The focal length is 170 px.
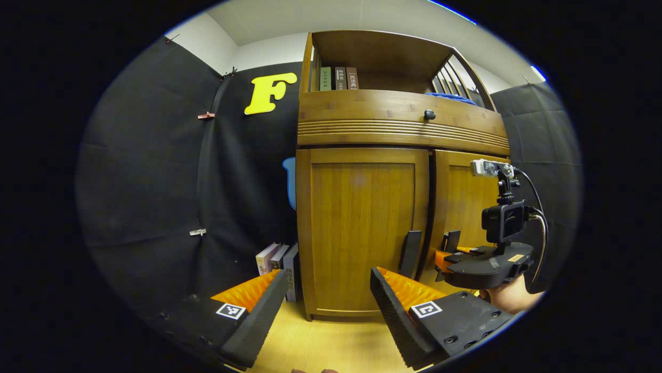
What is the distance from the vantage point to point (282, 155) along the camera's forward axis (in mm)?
803

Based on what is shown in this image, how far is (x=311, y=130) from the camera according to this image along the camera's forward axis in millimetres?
346

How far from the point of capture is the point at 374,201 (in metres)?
0.345

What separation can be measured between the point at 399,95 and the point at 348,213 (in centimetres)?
33.3

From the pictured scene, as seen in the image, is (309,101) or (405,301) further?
(309,101)

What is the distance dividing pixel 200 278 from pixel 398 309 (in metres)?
1.087

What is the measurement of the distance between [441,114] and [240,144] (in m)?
0.894

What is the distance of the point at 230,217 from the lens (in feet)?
2.664

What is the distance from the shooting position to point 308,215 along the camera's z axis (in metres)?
0.354

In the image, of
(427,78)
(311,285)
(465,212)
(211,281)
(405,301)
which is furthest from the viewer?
(211,281)

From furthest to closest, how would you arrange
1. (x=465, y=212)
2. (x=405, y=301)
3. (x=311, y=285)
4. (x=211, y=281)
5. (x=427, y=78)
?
(x=211, y=281)
(x=427, y=78)
(x=311, y=285)
(x=465, y=212)
(x=405, y=301)

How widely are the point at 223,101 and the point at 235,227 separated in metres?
0.872

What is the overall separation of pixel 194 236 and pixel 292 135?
31.72 inches

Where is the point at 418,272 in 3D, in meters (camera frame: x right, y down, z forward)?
(0.216, 0.239, 0.329)

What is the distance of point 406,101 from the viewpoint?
32.2cm

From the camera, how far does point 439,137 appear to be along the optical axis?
12.21 inches

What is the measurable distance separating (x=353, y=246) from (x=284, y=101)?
0.864 m

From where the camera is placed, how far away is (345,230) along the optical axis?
0.354m

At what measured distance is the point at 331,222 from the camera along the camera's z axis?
1.170 ft

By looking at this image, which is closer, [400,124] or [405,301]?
[405,301]

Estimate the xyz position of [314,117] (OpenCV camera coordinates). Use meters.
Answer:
(-0.036, -0.173, 0.345)

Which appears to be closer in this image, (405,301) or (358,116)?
(405,301)

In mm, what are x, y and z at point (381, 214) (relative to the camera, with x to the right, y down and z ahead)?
(107, 67, 344)
